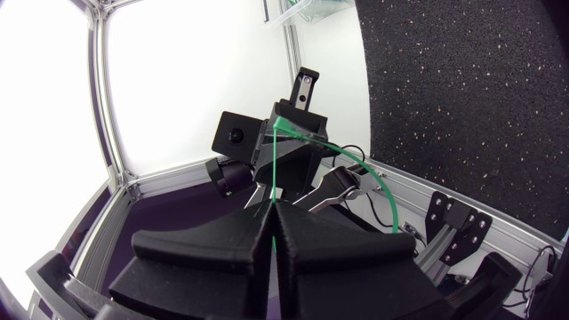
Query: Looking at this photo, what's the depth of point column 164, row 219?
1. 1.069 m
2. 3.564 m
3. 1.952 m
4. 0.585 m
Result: 3. 1.952 m
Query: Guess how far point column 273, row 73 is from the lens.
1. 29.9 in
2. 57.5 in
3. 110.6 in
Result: 1. 29.9 in
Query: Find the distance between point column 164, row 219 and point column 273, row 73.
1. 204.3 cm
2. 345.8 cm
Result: 1. 204.3 cm
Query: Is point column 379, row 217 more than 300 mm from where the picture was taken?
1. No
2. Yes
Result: 2. Yes
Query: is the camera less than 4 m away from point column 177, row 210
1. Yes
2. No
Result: 1. Yes
